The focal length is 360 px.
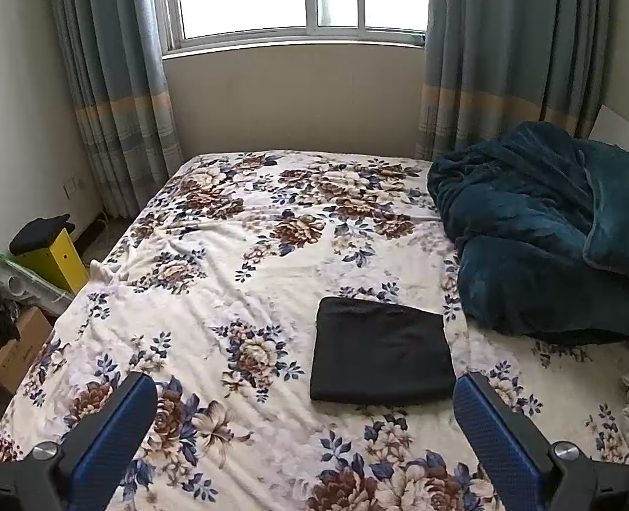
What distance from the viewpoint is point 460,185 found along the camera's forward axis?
104.7 centimetres

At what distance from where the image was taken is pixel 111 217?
81.56 inches

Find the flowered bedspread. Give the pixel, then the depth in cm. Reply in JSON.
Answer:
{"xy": [242, 246], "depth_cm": 108.3}

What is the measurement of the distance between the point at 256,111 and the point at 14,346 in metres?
1.591

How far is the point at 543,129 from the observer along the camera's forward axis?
0.903m

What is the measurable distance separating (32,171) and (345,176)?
1635 millimetres

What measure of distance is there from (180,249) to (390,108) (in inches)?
45.50

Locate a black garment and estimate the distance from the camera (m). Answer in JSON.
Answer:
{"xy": [380, 352], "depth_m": 0.763}

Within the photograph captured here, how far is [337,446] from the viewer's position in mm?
621

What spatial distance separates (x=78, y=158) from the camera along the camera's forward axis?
5.840ft

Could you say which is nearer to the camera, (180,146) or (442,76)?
(442,76)

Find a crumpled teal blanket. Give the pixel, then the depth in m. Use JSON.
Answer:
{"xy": [571, 234], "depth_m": 0.701}

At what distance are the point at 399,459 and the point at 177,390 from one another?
0.484 m

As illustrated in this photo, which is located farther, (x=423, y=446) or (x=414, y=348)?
(x=414, y=348)

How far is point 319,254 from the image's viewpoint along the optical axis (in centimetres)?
104.6

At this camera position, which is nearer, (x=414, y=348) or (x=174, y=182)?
(x=414, y=348)

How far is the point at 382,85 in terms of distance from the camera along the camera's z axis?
152.5 cm

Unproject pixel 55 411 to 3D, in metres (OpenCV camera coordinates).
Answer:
(-0.624, 0.372, 0.638)

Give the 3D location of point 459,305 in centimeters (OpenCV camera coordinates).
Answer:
(38.1, 12.9, 88.0)

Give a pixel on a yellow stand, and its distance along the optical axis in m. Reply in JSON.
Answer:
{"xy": [57, 255], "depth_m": 1.382}

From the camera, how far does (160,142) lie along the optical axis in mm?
1713
